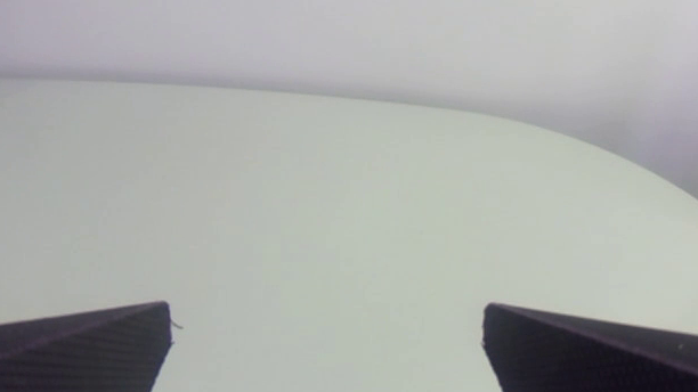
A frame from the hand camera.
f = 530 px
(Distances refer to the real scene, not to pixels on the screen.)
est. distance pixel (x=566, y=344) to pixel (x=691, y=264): 556 millimeters
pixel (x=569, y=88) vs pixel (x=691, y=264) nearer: Pixel (x=691, y=264)
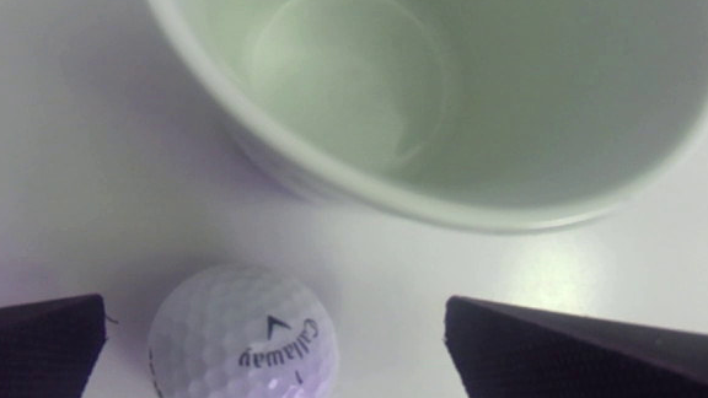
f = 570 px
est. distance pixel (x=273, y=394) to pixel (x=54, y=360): 42 millimeters
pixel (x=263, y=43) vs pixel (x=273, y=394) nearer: Pixel (x=273, y=394)
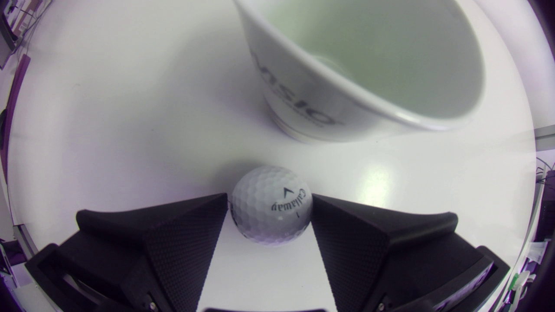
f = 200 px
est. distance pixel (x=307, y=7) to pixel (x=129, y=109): 147 millimeters
